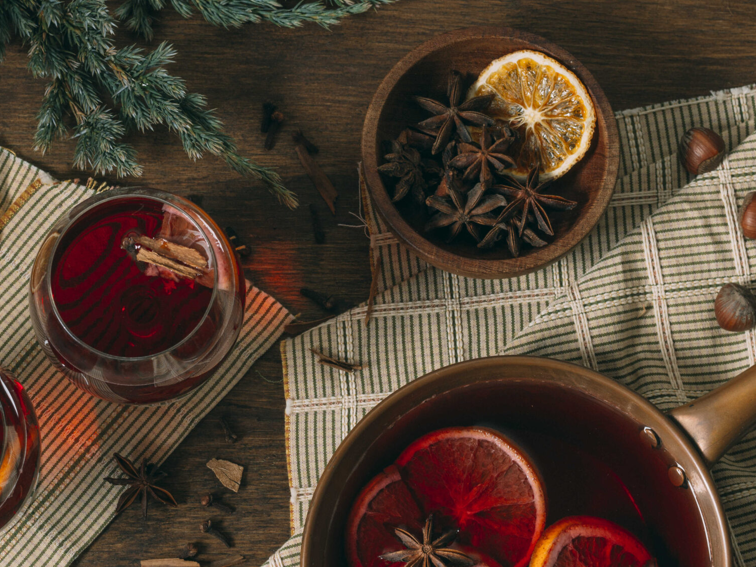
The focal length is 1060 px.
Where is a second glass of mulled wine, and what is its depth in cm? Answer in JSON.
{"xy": [135, 296], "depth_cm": 44.3}
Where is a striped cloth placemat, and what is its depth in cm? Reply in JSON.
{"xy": [61, 419], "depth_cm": 49.1}
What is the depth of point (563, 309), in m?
0.476
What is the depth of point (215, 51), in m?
0.503
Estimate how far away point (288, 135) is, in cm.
50.5
